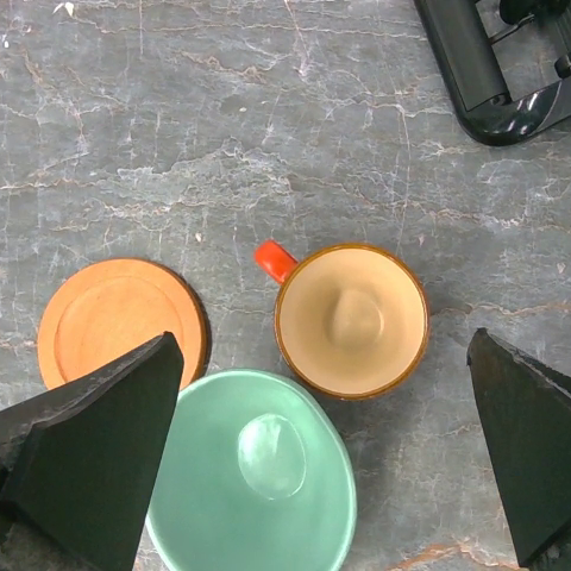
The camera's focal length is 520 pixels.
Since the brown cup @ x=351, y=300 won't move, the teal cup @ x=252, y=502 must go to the right in the image to meet it.
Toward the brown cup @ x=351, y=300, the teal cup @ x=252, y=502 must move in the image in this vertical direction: up.
